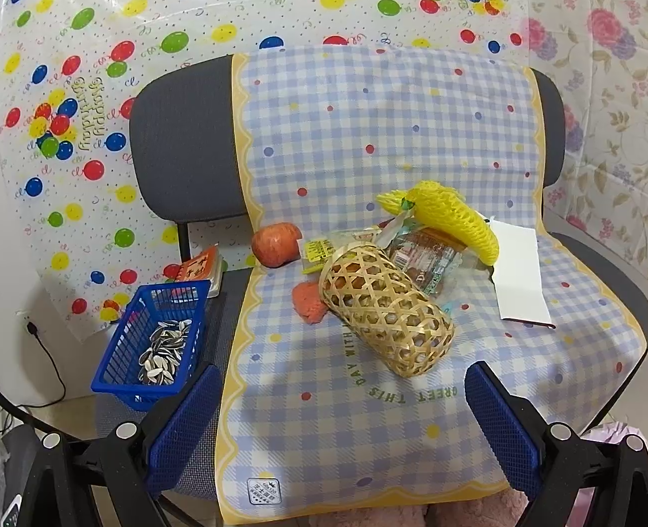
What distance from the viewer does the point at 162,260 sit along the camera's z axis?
621 millimetres

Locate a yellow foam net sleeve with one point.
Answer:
(454, 220)

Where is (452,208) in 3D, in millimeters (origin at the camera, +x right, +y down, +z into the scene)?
(146, -64, 327)

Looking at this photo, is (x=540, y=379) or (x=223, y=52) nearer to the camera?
(x=540, y=379)

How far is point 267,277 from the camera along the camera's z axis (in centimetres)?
46.9

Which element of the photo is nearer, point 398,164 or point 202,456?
point 202,456

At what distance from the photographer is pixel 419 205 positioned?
1.187ft

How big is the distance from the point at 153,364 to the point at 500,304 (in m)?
0.433

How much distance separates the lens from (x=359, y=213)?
1.660 feet

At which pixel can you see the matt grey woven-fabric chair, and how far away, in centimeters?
(179,149), 43.3 centimeters

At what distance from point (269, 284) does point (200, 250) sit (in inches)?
10.85

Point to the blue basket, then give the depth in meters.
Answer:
[160, 329], 0.345 meters

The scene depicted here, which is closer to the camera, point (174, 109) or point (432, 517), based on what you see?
point (432, 517)

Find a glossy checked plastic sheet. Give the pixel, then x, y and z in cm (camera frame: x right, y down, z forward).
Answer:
(379,149), at (8.6, -18.3, 46.2)

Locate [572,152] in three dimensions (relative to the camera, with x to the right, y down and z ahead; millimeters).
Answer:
(652, -311, 580)

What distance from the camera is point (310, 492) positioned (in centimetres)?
21.2

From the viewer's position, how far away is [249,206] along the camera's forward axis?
0.488 meters

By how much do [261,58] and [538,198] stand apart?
1.922 feet

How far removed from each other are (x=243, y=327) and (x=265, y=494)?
208 millimetres

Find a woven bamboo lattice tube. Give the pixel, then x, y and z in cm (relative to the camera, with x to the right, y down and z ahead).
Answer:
[383, 309], at (5.1, 4.0, 26.1)

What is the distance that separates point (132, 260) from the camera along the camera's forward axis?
59.7cm

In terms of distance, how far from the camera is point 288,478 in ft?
0.706
